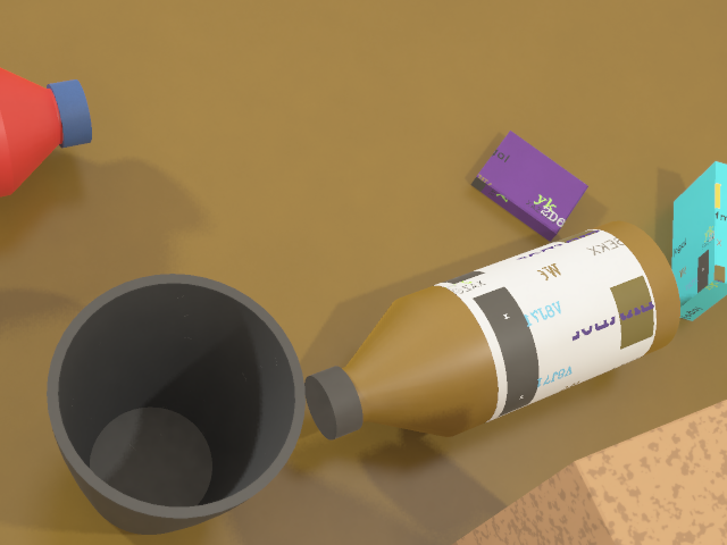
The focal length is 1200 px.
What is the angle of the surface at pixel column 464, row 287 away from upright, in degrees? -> 48°.
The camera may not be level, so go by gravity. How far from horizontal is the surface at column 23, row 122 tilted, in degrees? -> 45°.
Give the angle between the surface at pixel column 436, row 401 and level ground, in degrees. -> 54°.
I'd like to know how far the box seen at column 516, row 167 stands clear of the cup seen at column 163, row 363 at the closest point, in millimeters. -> 194 mm.
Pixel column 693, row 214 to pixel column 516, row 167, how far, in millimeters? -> 98 mm.
